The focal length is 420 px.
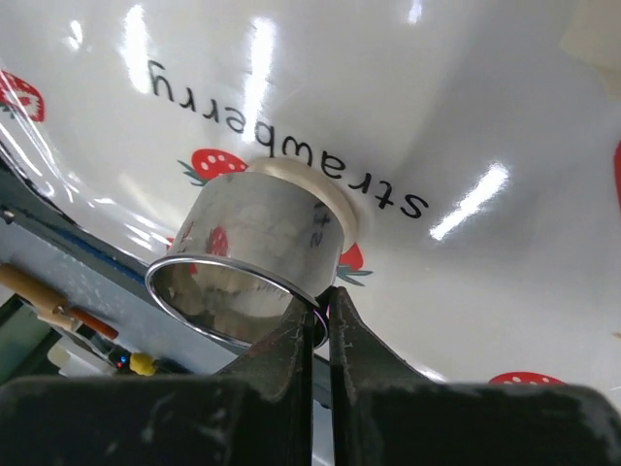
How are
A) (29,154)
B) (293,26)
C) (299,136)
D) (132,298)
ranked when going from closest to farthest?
1. (293,26)
2. (299,136)
3. (29,154)
4. (132,298)

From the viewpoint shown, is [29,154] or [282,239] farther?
[29,154]

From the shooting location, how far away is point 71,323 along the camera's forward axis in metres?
0.77

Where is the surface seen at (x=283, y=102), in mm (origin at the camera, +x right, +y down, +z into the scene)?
(-8, -40, 129)

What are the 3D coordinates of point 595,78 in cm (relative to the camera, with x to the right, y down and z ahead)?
(5.7, -3.1, 8.0)

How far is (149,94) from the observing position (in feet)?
0.53

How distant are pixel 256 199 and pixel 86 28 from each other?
0.09 metres

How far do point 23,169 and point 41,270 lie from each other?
36.8cm

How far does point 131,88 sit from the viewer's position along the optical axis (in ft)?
0.54

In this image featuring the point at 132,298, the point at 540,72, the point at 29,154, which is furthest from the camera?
the point at 132,298

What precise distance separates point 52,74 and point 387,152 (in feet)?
0.49

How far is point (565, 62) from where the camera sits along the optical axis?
0.08 meters

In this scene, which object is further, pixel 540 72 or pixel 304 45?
pixel 304 45

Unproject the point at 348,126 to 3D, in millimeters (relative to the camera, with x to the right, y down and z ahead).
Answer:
(11, -31, 123)

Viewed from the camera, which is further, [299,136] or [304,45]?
[299,136]

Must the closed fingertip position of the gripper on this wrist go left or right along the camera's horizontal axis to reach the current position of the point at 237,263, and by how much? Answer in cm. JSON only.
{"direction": "left", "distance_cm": 2.5}

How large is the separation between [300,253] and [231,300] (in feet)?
0.16

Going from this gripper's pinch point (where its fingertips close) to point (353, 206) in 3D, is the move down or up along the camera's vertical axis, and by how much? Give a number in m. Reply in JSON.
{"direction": "up", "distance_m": 0.031}

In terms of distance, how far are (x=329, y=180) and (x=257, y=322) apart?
0.199 feet

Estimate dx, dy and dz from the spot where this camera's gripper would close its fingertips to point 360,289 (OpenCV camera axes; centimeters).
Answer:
(1.9, 0.5, 4.9)

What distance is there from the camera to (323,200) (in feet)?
0.49

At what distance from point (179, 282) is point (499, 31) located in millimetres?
125

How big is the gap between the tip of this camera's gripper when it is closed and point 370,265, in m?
0.04

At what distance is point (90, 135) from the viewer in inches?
8.21

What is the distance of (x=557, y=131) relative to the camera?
0.09m

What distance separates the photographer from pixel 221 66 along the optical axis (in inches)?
5.13

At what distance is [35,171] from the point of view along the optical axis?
0.874ft
